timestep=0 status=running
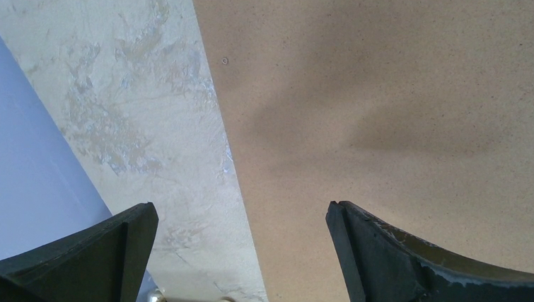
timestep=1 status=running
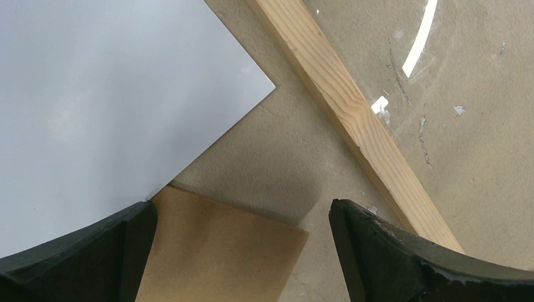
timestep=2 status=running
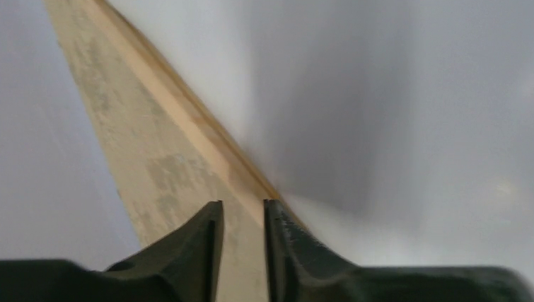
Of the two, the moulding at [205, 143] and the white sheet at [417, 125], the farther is the moulding.
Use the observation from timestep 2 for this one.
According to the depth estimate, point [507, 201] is 10.8 centimeters from the camera.
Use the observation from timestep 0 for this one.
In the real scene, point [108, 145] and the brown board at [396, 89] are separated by 25.3 centimeters, point to point.
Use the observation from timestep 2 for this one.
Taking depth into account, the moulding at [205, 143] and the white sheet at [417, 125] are 11.3 centimeters apart.
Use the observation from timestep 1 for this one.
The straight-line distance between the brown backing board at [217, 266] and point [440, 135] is 14.2 centimeters.
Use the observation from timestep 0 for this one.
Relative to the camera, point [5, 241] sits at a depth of 29.2 centimeters.
